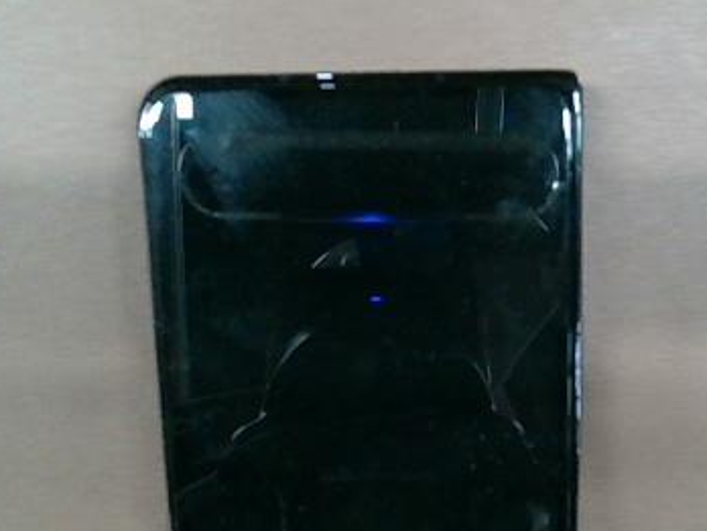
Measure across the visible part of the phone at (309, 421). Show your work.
Actual span ≈ 7.0 cm
Edges: (163, 422), (577, 420)
Span in pixels = √((577 − 163)² + (422 − 420)²) = 414 px
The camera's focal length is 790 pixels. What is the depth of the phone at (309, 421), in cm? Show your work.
Distance = focal length × actual span ÷ span in pixels = 790 × 7.0 ÷ 414 = 13.4 cm
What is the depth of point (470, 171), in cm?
12.6
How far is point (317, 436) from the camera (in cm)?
13.4
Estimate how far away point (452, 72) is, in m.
0.123
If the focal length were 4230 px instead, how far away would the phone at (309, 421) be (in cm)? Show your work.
Distance = focal length × actual span ÷ span in pixels = 4230 × 7.0 ÷ 414 = 71.5 cm
